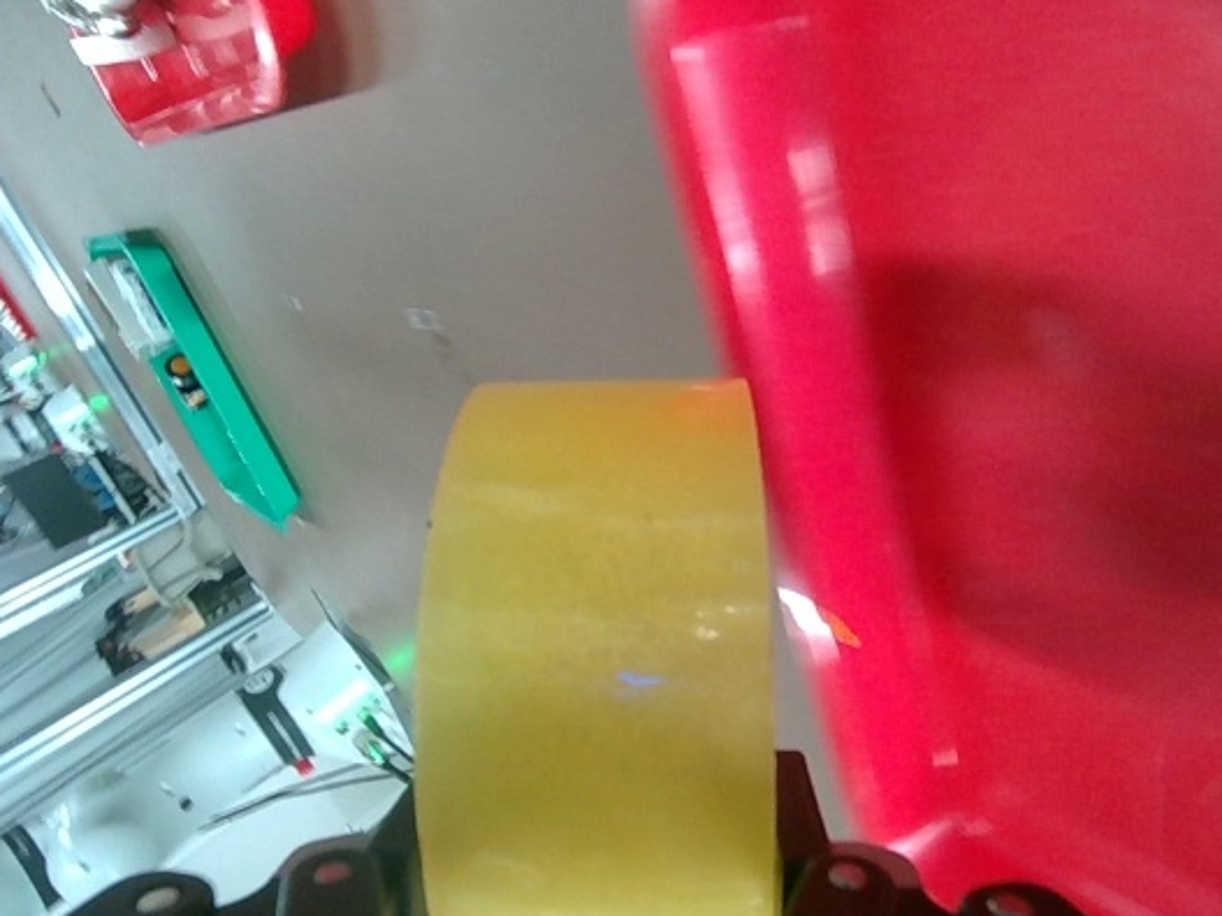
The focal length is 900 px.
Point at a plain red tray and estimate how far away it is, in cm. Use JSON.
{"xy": [1051, 188], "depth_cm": 18.4}
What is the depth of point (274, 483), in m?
0.944
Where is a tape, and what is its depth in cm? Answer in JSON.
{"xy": [592, 673], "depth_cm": 12.0}
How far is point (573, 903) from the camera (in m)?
0.118
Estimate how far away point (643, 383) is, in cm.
15.6
